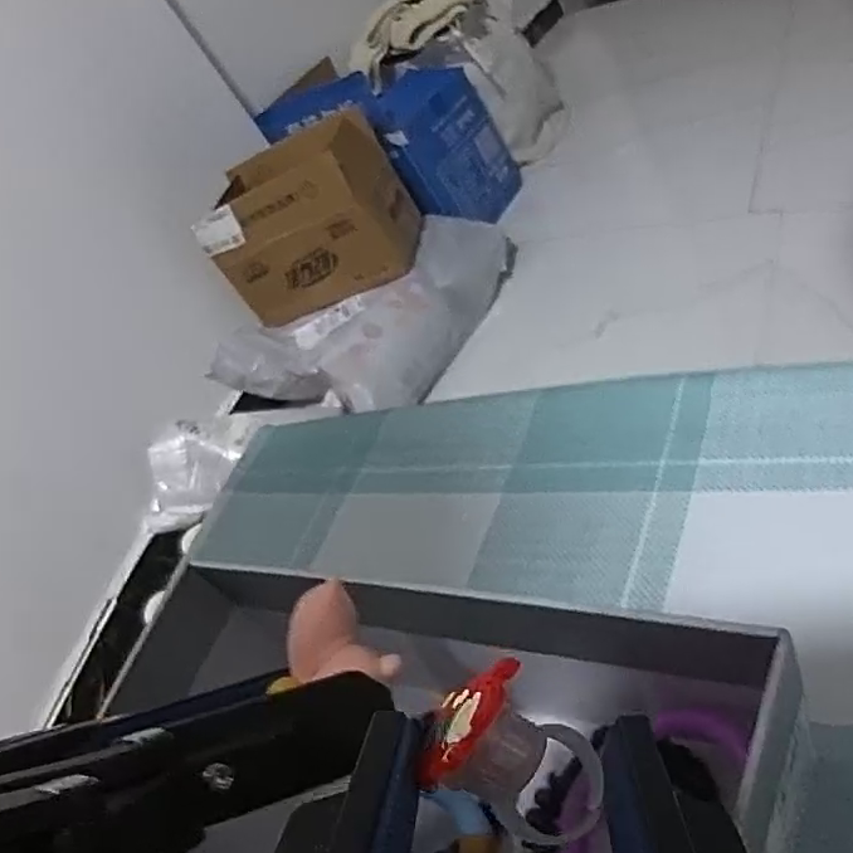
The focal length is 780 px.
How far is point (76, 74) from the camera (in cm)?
84.4
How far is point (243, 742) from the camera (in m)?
0.12
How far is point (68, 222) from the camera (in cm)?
88.9
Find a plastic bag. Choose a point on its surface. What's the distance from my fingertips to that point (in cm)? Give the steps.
Where the fingertips would meet: at (520, 750), depth ≈ 12.9 cm
Plastic bag: at (371, 349), depth ≈ 100.0 cm
Forward = object depth - fingertip depth = 100.0 - 12.9 = 87.1 cm
Right of the fingertips ≈ -19.1 cm
Down from the fingertips ≈ -28.6 cm
Distance = sqrt(forward^2 + right^2 + down^2) = sqrt(87.1^2 + (-19.1)^2 + (-28.6)^2) = 93.6 cm
